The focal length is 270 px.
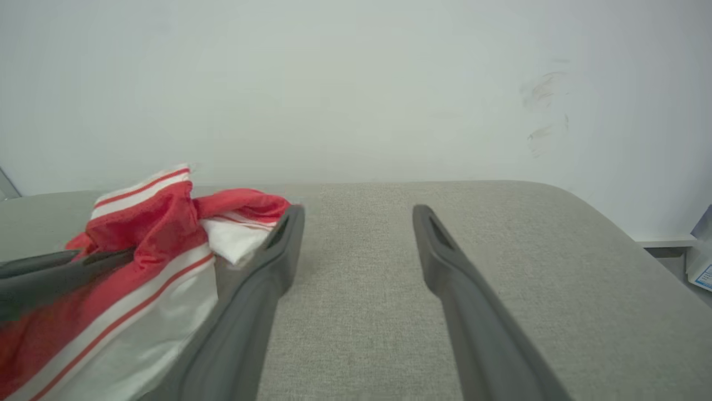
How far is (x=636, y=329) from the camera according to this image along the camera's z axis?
0.700 ft

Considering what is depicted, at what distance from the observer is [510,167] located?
61.3 centimetres

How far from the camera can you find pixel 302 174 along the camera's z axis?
2.112 ft

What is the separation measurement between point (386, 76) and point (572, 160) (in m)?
0.46

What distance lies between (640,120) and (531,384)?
2.590 feet

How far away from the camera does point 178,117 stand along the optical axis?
1.935 feet

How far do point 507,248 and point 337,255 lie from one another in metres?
0.19

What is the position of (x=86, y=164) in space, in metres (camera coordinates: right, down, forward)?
(-0.685, -0.083, 0.664)

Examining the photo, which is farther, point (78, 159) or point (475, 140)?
point (78, 159)

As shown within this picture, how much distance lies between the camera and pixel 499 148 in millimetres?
592

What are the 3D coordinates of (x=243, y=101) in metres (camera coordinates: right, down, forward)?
(-0.231, -0.200, 0.565)

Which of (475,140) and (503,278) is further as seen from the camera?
(475,140)

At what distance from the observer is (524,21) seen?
47.5 centimetres

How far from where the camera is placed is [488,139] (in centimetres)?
58.3

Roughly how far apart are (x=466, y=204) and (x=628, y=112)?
0.49 metres

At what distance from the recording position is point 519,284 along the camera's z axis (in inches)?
10.16

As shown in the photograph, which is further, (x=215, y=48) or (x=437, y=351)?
(x=215, y=48)

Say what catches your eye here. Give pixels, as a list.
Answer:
- garment [145, 234]
